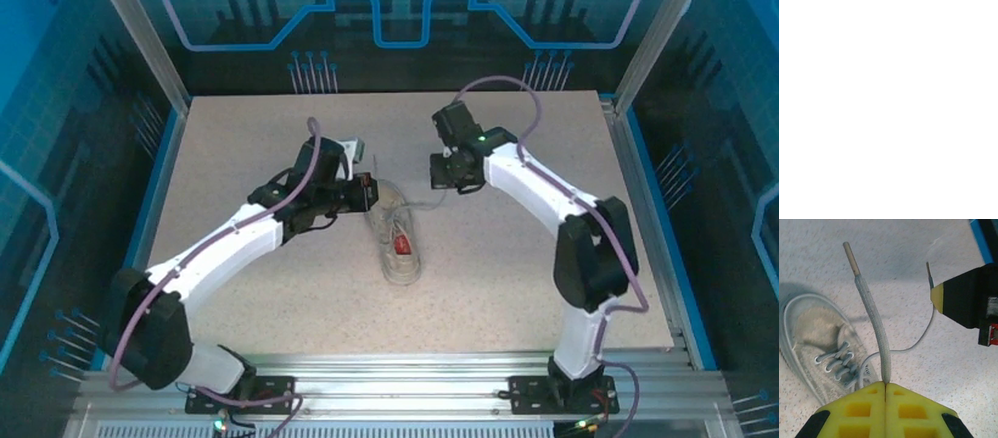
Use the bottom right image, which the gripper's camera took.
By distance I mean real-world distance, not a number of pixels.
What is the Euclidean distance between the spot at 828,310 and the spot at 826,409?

about 179 mm

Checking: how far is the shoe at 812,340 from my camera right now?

about 222 mm

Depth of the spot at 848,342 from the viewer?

about 231 mm

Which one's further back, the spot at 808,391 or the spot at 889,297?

the spot at 889,297

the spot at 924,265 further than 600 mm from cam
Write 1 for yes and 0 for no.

0

